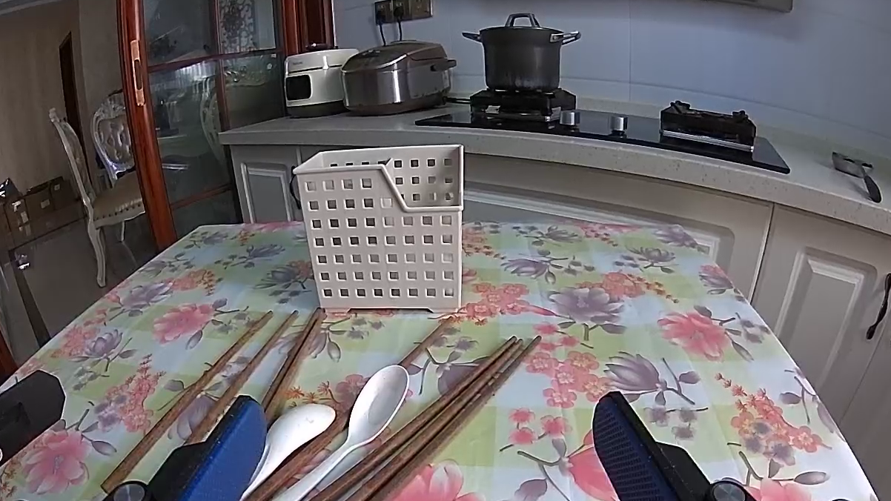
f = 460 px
Q: need width of the thing seen at x=387, y=230
[inches] Digits only.
A: 5.7
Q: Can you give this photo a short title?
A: Kitchen table with floral cloth
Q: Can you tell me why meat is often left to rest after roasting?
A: Resting helps the meat hold on to its juices when it's cut.
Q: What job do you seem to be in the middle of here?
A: Tidying utensils into a basket
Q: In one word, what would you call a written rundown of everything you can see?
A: Inventory
